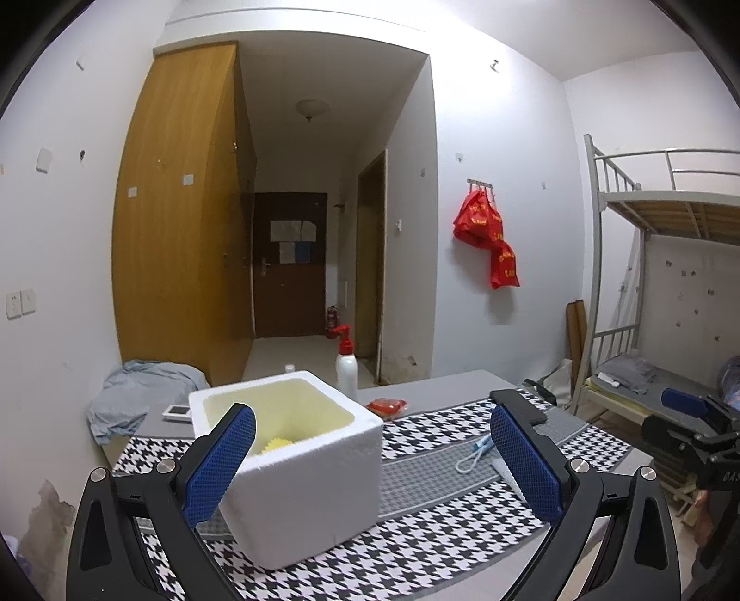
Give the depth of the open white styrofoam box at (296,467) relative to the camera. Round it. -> 21cm
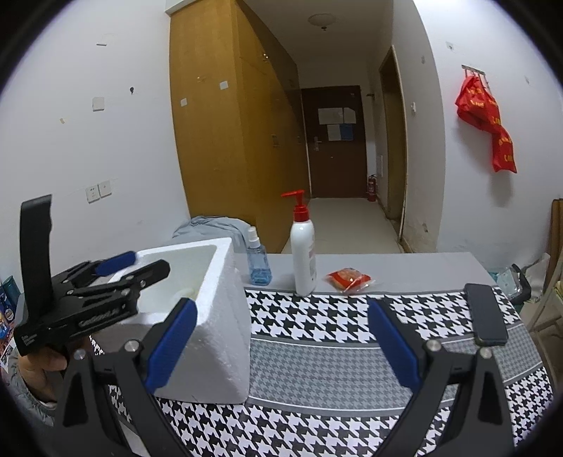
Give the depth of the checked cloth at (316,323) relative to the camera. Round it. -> 35cm
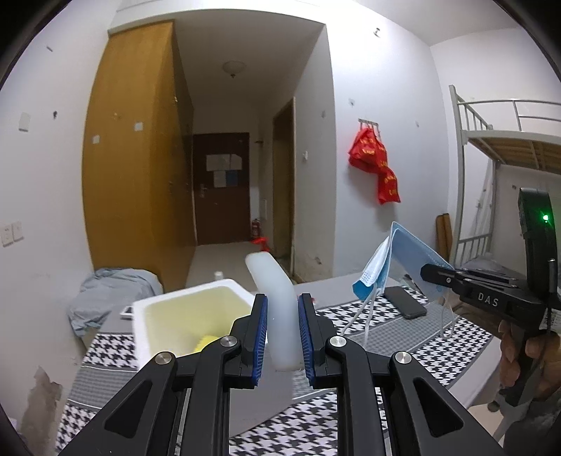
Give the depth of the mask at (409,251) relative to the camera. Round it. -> 22cm
